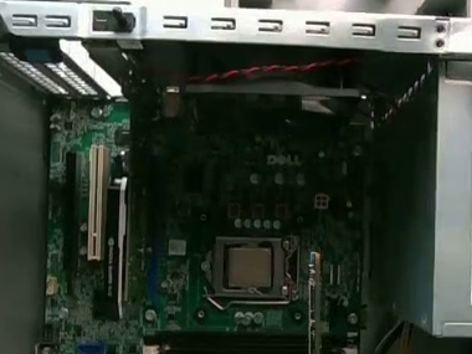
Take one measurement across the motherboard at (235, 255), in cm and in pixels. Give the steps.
Physical size ≈ 24.5 cm
Edges: (49, 251), (365, 259)
Size in the image = √((365 - 49)² + (259 - 251)²) = 316 px
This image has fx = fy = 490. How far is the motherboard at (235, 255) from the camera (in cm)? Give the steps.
Depth = focal length × physical size / size in the image = 490 × 24.5 / 316 = 38.0 cm
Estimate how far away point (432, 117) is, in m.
0.25
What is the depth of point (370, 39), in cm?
23.2
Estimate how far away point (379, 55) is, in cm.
24.1
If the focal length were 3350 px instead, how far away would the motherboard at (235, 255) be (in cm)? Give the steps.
Depth = focal length × physical size / size in the image = 3350 × 24.5 / 316 = 259.7 cm
